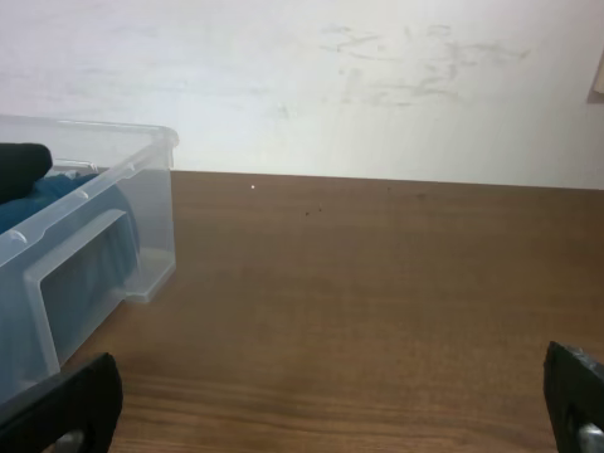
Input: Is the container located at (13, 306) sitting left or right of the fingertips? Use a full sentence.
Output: Horizontally, the container located at (13, 306) is offset from the gripper to the left.
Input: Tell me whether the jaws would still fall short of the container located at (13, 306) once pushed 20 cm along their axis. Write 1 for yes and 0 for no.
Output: 0
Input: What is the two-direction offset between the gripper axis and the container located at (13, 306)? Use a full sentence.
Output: To line the gripper up with the container located at (13, 306) in its own frame, it should move 16.8 cm left and 6.4 cm down.
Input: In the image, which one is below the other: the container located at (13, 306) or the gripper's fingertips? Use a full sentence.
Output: The gripper's fingertips appear below the container located at (13, 306) in the image.
